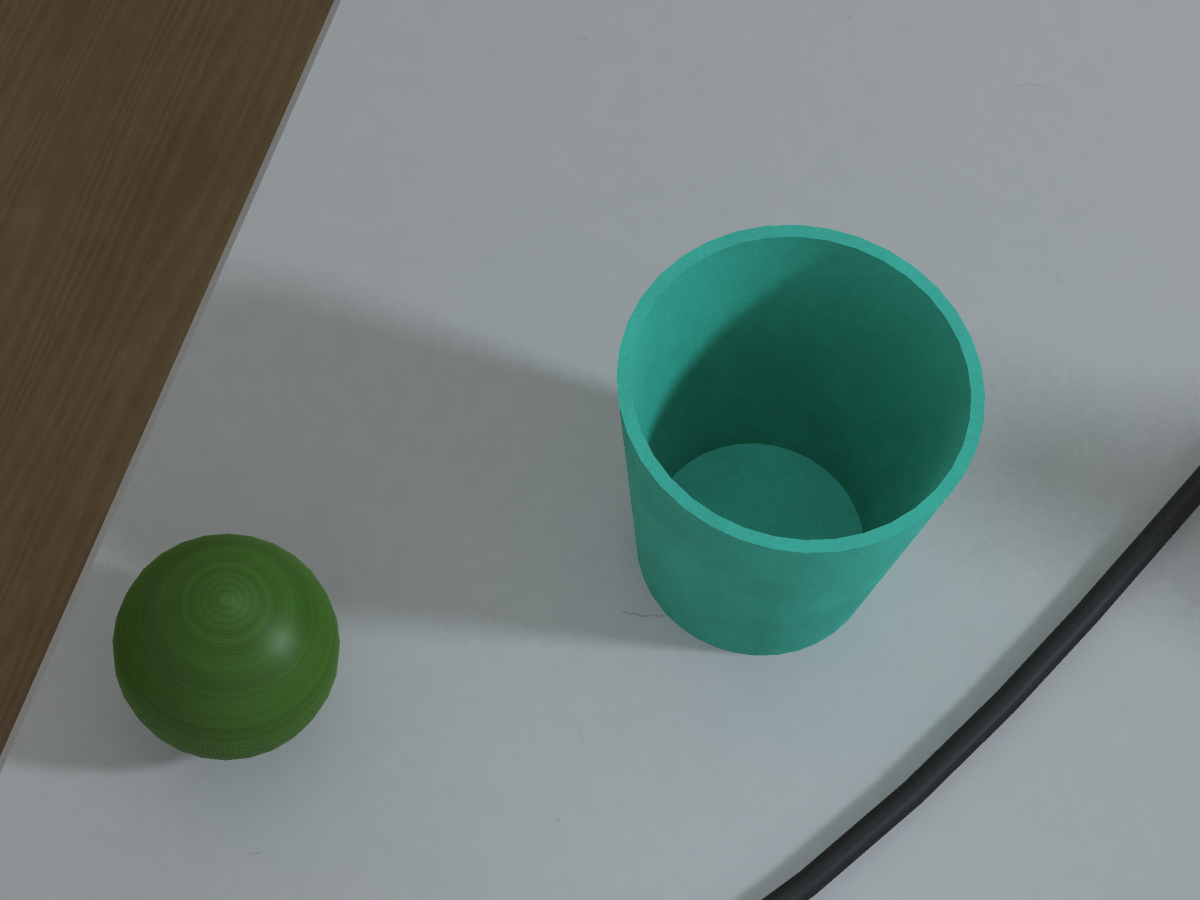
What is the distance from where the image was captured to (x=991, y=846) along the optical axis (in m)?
0.86

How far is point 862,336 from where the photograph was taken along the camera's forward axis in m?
0.85

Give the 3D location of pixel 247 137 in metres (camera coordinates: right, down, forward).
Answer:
(-0.183, -0.162, 1.983)

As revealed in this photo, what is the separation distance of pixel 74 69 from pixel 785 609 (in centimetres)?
121.9

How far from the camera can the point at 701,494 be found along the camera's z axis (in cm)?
88.6

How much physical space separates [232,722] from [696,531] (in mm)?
107

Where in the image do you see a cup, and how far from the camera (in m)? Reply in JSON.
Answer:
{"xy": [789, 429], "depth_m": 0.888}

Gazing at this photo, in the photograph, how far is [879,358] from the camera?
33.59 inches

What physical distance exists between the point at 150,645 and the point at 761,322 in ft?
0.51

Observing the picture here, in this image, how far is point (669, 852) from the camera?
850 mm

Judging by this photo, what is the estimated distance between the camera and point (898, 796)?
2.802 ft

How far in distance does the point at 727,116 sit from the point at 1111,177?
9.6 cm

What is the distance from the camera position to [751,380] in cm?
87.3

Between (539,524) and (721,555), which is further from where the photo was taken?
(539,524)

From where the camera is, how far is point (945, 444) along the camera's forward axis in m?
0.83

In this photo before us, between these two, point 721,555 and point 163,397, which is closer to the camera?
point 721,555

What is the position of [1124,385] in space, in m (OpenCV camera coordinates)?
(0.125, -0.015, 0.914)

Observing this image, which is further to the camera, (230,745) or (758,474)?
(758,474)
